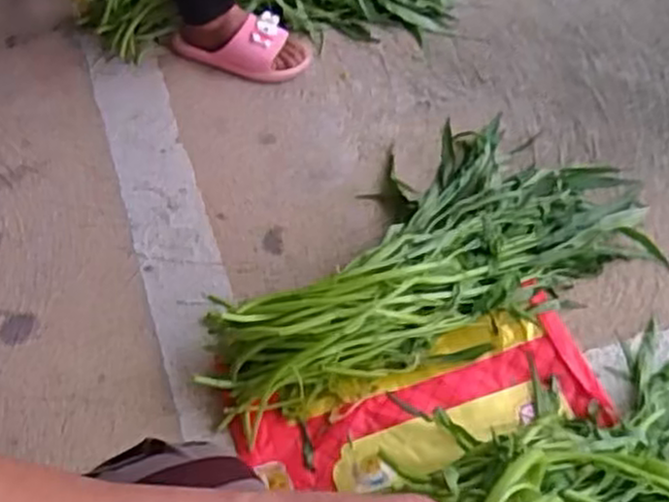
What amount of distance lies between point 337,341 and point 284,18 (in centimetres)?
61.0

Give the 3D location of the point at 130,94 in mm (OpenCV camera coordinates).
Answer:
(-323, -248, 1156)

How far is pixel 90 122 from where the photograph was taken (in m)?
1.136

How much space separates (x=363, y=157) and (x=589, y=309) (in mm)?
379

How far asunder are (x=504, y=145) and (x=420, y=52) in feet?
0.742

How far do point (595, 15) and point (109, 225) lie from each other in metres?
0.885

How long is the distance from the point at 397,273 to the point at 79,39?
700mm

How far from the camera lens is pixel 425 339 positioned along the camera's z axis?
93.4 centimetres

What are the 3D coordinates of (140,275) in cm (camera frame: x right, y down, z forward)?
(-26.3, 3.3, 99.5)

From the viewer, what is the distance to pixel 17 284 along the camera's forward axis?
3.209 ft

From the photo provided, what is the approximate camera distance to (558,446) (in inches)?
31.13

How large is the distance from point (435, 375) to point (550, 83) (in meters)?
0.554

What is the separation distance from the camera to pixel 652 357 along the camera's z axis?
3.107 feet

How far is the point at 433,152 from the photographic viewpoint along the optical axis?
3.680 ft

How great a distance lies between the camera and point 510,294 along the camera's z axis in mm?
957

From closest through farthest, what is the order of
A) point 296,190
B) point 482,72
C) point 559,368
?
1. point 559,368
2. point 296,190
3. point 482,72

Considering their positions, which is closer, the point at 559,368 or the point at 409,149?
the point at 559,368

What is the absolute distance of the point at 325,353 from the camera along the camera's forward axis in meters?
0.850

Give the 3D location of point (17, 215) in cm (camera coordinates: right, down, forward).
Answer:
(-45.2, -5.1, 104.0)

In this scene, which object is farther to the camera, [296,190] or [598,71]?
[598,71]

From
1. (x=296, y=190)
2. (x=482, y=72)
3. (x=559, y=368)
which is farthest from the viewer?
(x=482, y=72)

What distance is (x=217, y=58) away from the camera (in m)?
1.170

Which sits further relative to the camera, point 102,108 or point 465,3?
point 465,3
